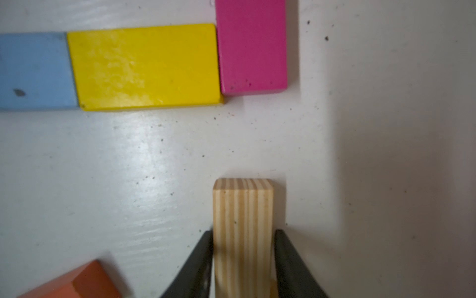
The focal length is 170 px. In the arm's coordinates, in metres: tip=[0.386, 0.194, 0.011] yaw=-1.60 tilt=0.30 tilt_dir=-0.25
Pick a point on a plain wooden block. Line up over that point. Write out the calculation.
Plain wooden block: pixel (244, 218)
Going straight down, the gripper lands at: (243, 241)
Offset right in the image ≈ -0.001 m
Offset up in the image ≈ 0.020 m
Image right, in the arm's axes = (cos(yaw), sin(yaw)) = (cos(-1.60), sin(-1.60)) = (-0.029, -1.000)
Image up, in the arm's axes = (-sin(yaw), cos(yaw)) = (1.000, -0.029)
Move = offset right × image right + offset up × image up = -0.001 × (-0.029, -1.000) + 0.020 × (1.000, -0.029) = (0.020, 0.000) m
Target = tip + move = (0.386, 0.194) + (0.020, 0.000) = (0.406, 0.194) m
Length of the move = √(0.020² + 0.000²) = 0.02000 m
Already lined up (within 0.02 m)? 0.02000 ≥ 0.02, so no
